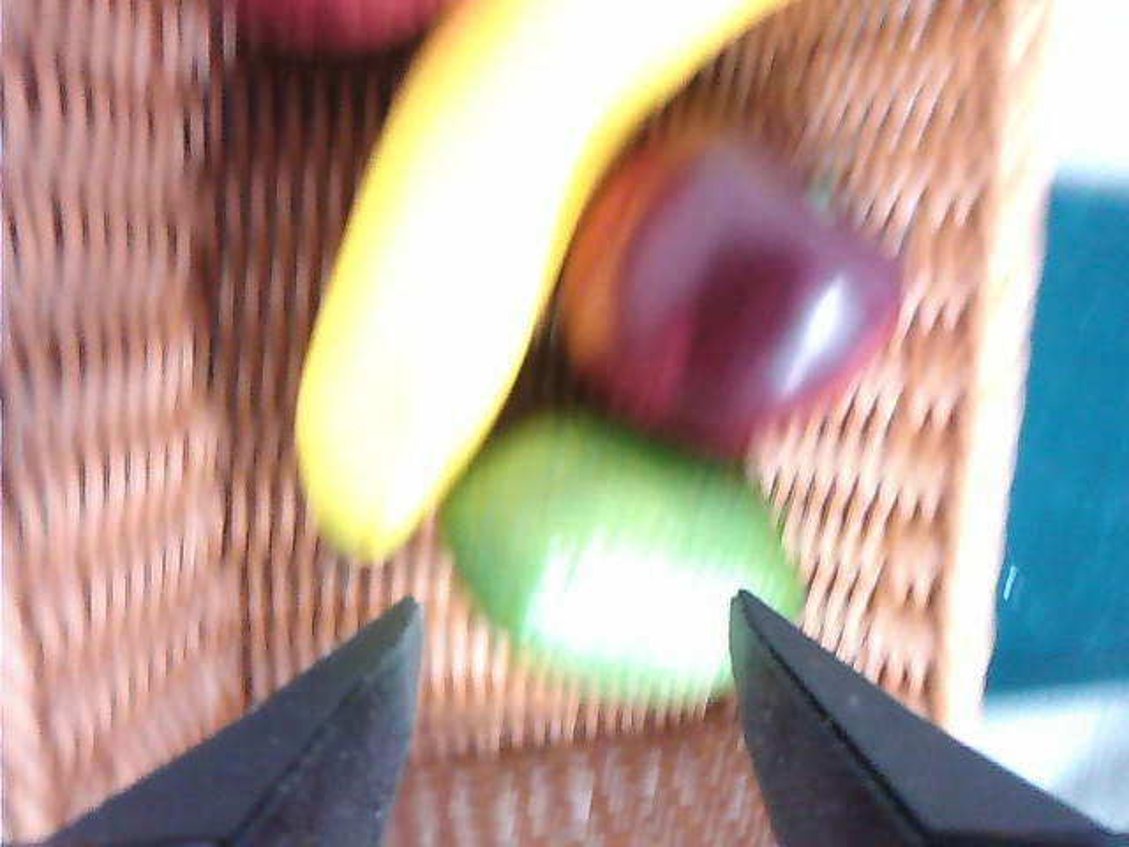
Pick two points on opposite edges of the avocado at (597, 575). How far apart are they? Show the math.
Actual size ≈ 5.7 cm
Edge pixels: (523, 652), (710, 460)
Size in pixels = √((710 − 523)² + (652 − 460)²) = 268 px
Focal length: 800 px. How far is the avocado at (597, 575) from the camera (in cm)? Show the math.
Depth = focal length × actual size ÷ size in pixels = 800 × 5.7 ÷ 268 = 17.0 cm
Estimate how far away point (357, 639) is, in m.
0.106
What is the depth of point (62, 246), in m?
0.139
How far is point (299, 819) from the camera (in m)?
0.082
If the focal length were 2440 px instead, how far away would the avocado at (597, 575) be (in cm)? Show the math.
Depth = focal length × actual size ÷ size in pixels = 2440 × 5.7 ÷ 268 = 51.9 cm
